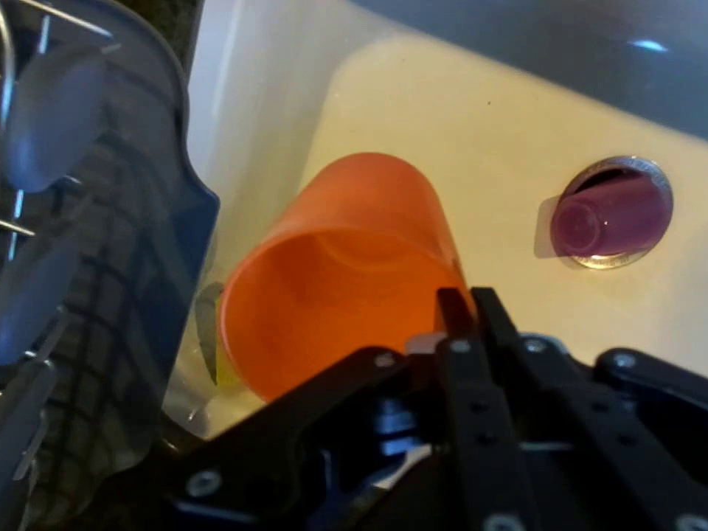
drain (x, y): column 597, row 179
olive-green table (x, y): olive-green table not found
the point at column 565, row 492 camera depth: 8.5 cm
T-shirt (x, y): no T-shirt in this image
